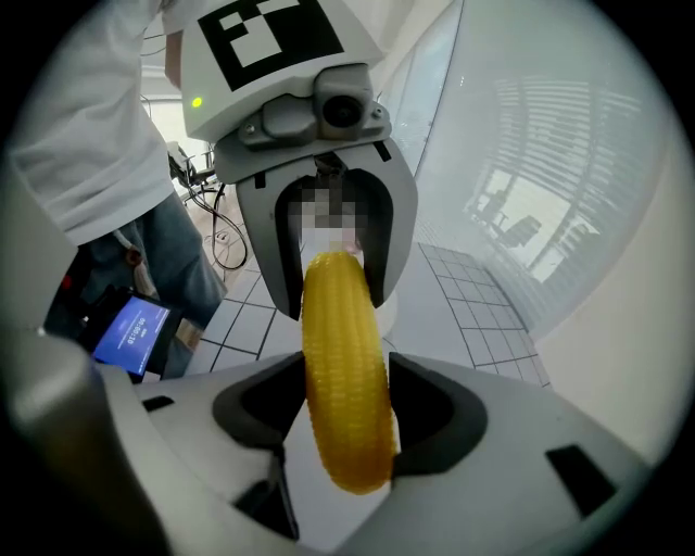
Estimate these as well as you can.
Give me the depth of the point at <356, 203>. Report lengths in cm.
11.2
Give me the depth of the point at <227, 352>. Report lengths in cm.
15.9
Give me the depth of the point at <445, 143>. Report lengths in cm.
60.7
